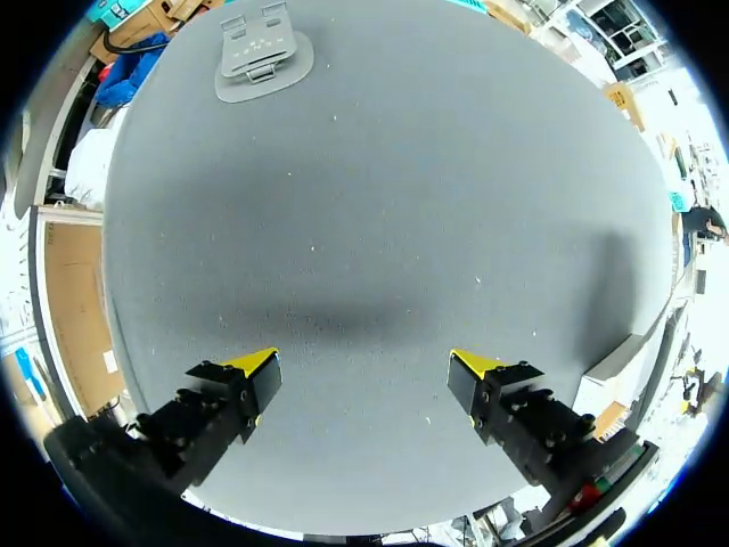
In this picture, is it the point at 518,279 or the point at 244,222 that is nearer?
the point at 244,222

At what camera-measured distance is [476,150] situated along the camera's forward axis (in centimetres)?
14.7

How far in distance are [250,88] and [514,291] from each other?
252 mm

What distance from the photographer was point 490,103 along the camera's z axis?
14.6 centimetres

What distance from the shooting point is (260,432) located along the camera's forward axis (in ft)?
0.471

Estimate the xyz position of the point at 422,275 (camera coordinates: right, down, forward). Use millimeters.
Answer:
(35, 5, 148)

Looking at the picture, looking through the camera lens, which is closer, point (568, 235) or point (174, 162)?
point (174, 162)

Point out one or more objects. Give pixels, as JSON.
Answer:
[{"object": "grey metal phone stand", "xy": [264, 51]}]

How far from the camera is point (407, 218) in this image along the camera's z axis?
0.145 metres

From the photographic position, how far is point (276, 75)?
5.04 inches

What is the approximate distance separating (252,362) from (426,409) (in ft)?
0.443

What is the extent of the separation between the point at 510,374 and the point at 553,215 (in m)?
0.166

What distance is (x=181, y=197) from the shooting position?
0.127 meters

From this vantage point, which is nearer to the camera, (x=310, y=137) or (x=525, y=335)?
(x=310, y=137)

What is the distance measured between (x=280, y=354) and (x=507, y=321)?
164 mm

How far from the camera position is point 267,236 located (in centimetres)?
13.7

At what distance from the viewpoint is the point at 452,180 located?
147 mm

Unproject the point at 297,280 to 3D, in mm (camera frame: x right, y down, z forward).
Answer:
(-41, 8, 141)
